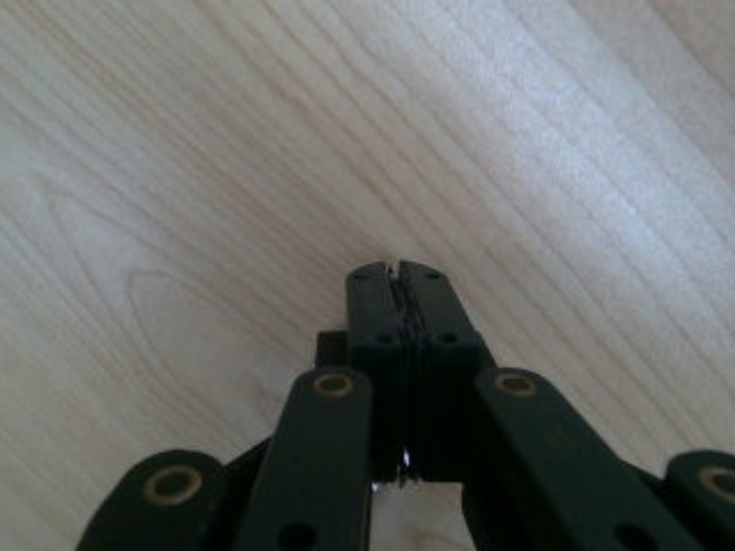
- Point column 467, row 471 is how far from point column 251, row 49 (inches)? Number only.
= 3.7
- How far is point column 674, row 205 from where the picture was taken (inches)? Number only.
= 4.3
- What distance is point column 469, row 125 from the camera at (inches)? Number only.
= 4.2
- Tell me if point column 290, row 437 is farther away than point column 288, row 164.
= no
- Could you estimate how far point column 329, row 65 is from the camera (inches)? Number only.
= 4.2
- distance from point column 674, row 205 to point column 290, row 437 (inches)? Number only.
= 3.8
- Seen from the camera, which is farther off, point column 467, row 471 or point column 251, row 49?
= point column 251, row 49
